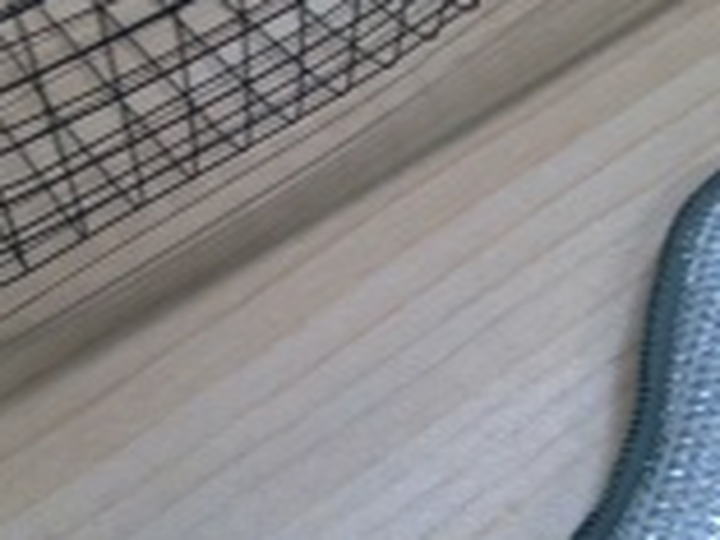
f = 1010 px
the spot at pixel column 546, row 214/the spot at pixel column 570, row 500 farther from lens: the spot at pixel column 546, row 214
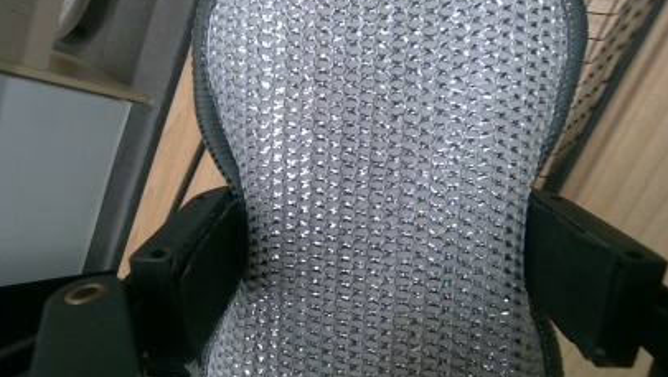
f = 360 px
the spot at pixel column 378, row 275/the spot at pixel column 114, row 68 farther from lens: the spot at pixel column 114, row 68
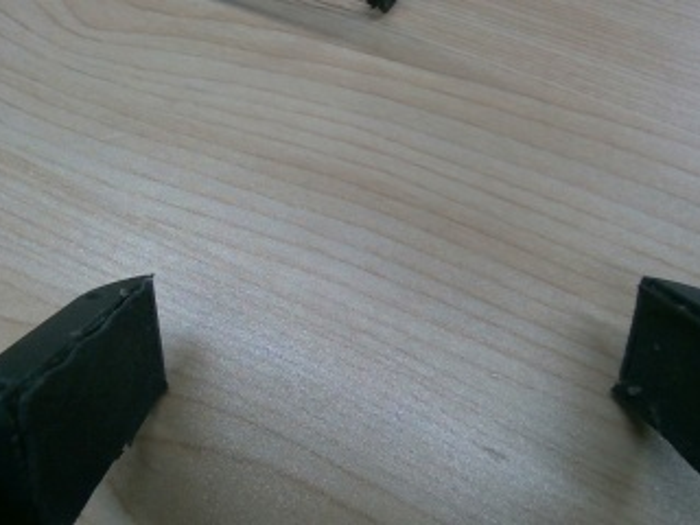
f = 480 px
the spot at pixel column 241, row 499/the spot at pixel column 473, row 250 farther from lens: the spot at pixel column 473, row 250
